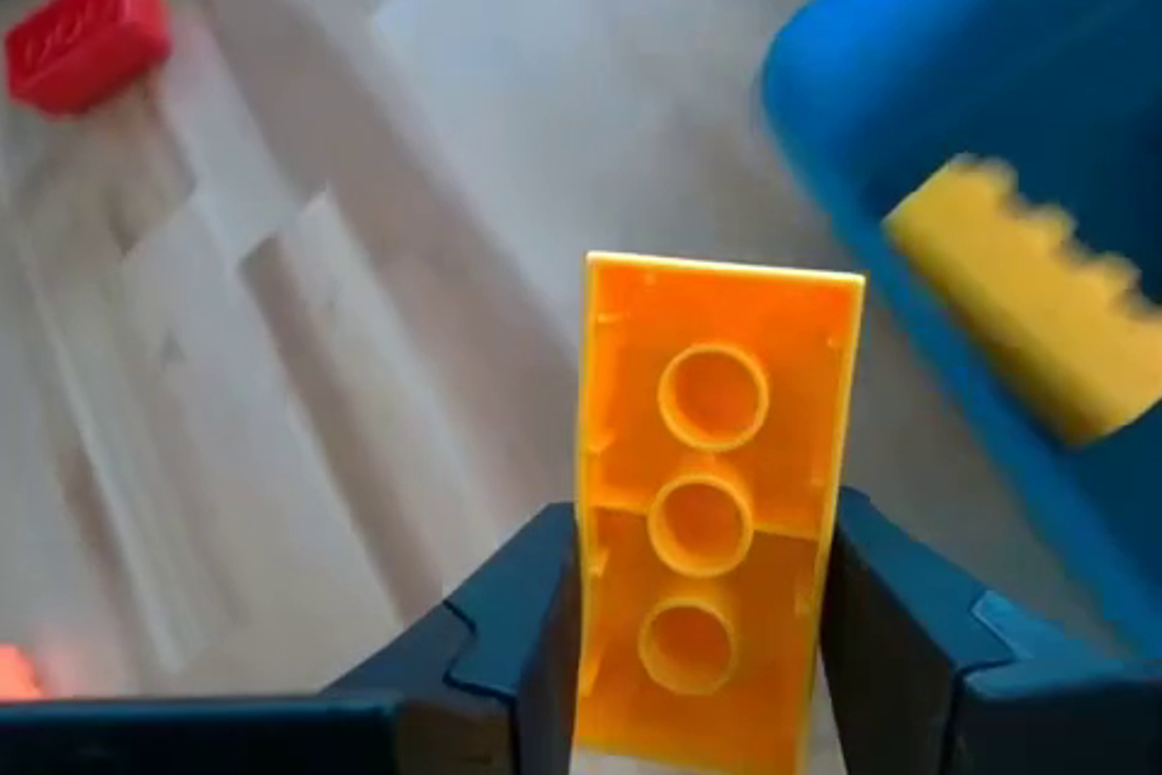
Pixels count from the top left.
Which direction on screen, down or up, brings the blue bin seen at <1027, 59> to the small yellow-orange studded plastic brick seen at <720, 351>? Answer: down
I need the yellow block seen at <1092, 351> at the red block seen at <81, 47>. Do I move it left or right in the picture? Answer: left
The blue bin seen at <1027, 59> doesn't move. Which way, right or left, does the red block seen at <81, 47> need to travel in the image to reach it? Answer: right
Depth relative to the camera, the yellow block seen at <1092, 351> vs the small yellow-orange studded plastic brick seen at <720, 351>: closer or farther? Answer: farther
